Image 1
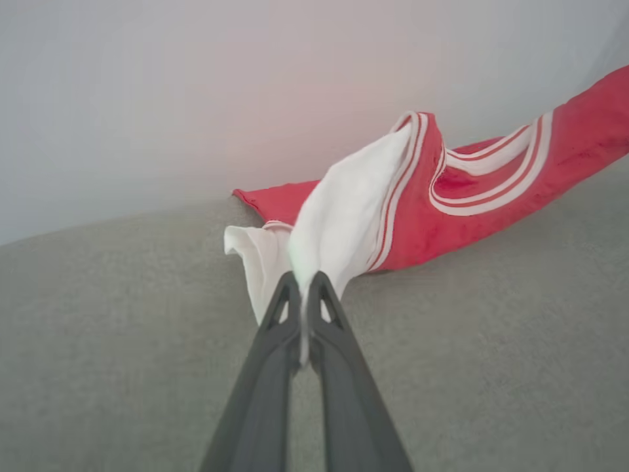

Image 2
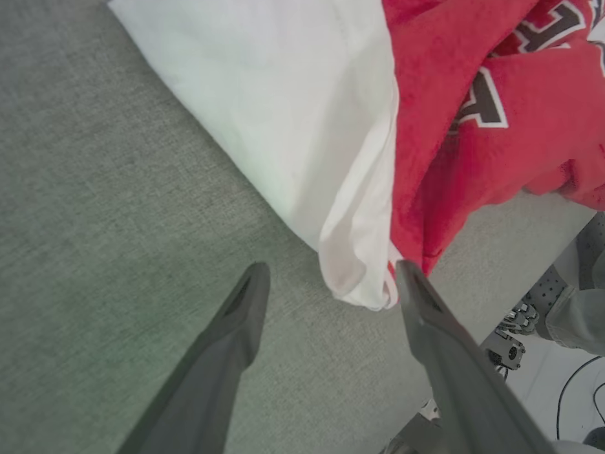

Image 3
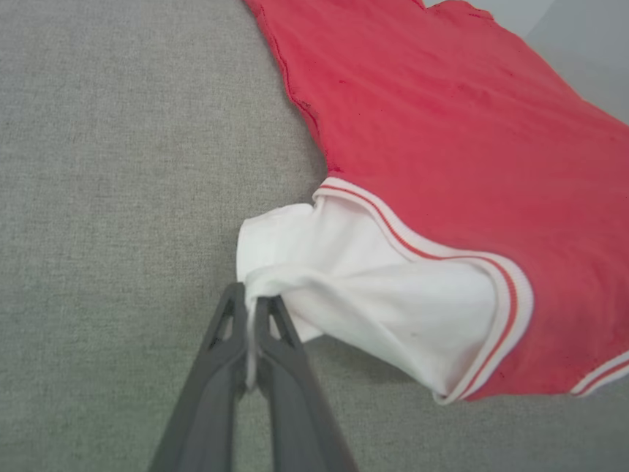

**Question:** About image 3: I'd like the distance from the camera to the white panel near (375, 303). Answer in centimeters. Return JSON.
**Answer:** {"answer_cm": 14}

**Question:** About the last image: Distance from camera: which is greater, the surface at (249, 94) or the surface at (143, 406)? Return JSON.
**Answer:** {"answer": "surface at (249, 94)"}

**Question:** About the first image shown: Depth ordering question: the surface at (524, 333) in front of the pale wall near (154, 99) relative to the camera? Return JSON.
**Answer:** {"answer": true}

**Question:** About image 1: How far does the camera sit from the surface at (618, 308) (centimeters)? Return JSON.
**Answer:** {"answer_cm": 24}

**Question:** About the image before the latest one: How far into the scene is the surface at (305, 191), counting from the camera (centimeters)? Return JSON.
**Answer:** {"answer_cm": 12}

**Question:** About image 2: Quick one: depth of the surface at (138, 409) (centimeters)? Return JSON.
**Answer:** {"answer_cm": 12}

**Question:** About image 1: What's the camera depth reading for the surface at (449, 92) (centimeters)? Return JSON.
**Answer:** {"answer_cm": 45}

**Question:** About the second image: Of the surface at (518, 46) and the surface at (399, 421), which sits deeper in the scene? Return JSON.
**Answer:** {"answer": "surface at (399, 421)"}

